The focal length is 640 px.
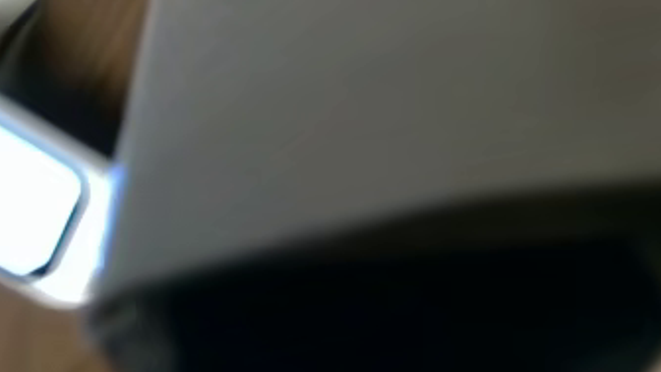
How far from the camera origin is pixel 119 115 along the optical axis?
0.36m

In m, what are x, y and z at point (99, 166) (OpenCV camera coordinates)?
(-0.107, -0.009, 0.295)

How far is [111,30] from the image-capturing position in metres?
0.36

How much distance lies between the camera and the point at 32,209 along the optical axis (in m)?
0.31

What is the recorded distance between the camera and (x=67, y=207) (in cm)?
30.4

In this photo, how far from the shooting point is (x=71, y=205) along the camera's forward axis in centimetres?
30.3

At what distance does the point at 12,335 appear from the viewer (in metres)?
0.44

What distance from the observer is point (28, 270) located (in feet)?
1.06

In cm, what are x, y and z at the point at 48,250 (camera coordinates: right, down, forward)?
(-14.2, 3.3, 31.6)

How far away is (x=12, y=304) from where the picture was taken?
43.2 cm

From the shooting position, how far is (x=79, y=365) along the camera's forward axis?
0.42 m
